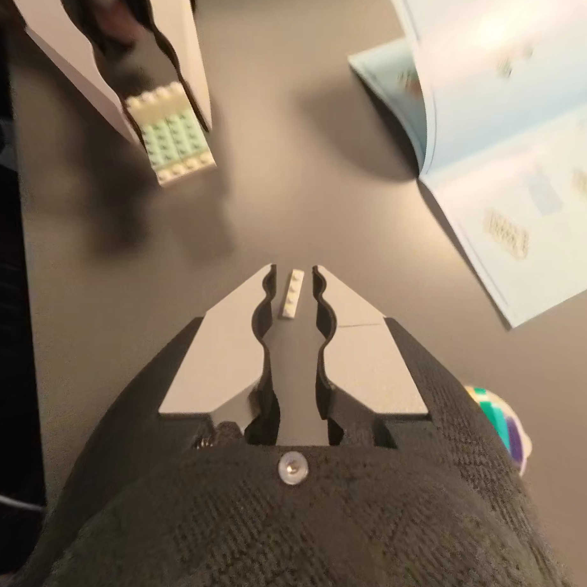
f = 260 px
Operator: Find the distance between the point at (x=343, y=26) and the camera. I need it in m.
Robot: 0.217 m.
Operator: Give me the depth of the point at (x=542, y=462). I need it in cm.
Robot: 16.0 cm.
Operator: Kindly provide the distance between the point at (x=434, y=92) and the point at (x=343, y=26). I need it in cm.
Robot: 12.7 cm.
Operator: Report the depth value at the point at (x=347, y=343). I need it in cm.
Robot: 8.4 cm.
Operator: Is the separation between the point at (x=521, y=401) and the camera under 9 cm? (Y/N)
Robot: N.
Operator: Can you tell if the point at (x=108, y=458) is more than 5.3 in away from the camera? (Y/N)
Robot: N.
